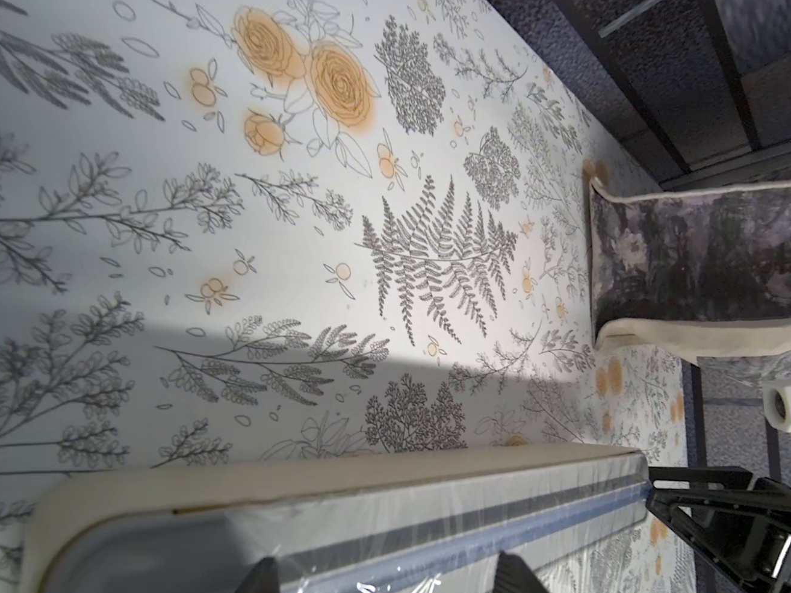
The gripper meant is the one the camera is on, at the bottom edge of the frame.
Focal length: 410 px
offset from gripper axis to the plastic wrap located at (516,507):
right: 5.8 centimetres, down: 5.2 centimetres
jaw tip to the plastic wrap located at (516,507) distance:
10.2 centimetres
